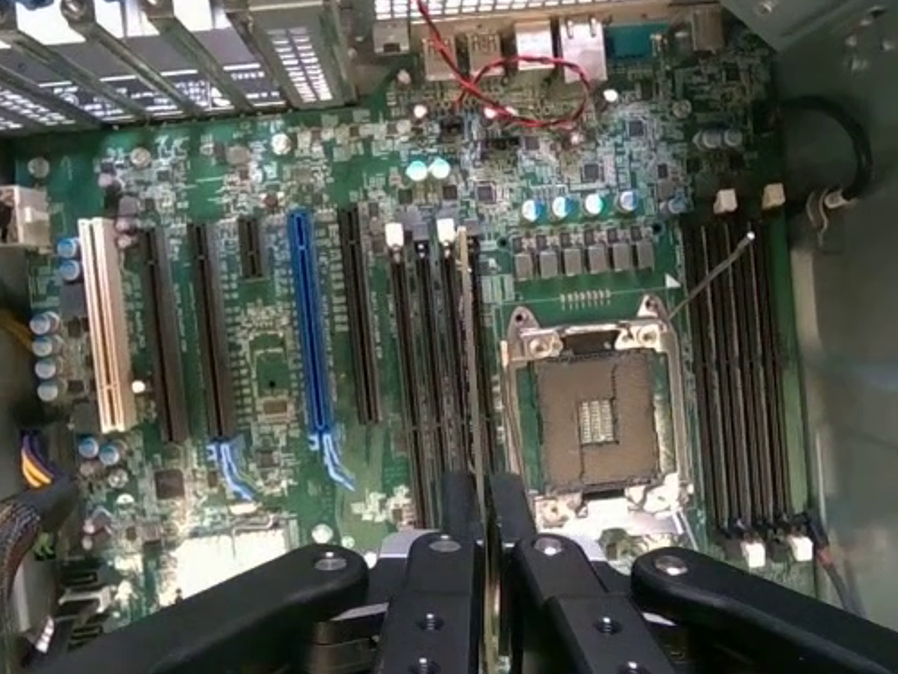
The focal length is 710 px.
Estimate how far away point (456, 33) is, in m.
0.28
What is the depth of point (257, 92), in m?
0.27
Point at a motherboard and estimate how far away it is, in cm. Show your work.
Position in the image: (309, 314)
Edges: (36, 362), (790, 302)
Size in pixels = sqrt((790 - 36)^2 + (362 - 302)^2) = 756 px
Actual size ≈ 32.1 cm
Distance from the camera = focal length * actual size / size in pixels = 710 * 32.1 / 756 = 30.1 cm
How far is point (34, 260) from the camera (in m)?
0.29
